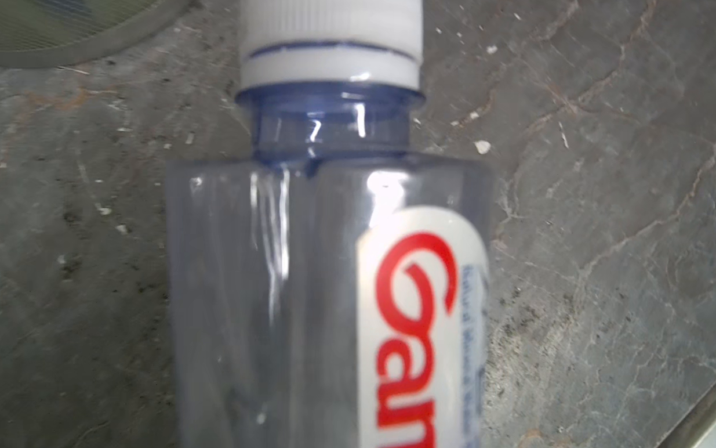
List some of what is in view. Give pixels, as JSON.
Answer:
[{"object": "clear plastic bottle", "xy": [294, 321]}]

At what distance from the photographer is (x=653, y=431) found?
0.198 metres

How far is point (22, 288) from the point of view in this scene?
0.177 m

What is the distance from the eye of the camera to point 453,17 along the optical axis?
0.730 ft

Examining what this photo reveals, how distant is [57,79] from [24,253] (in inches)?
3.40

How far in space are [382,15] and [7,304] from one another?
0.704ft

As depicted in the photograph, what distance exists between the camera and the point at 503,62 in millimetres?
221

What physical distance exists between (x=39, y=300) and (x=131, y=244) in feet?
0.154

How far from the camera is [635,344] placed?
0.203 meters

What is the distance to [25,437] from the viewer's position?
16.9 cm

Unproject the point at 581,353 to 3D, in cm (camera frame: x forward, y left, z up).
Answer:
(20.0, -10.6, -5.7)

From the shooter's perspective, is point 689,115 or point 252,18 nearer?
point 252,18

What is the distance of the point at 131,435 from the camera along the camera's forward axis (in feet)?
0.569

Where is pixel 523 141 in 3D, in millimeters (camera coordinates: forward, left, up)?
(215, -89, 43)

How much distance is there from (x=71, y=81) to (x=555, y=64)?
0.267 metres

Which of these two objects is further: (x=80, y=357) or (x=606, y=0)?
(x=606, y=0)

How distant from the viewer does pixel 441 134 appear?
210 millimetres

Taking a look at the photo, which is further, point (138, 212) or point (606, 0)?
point (606, 0)
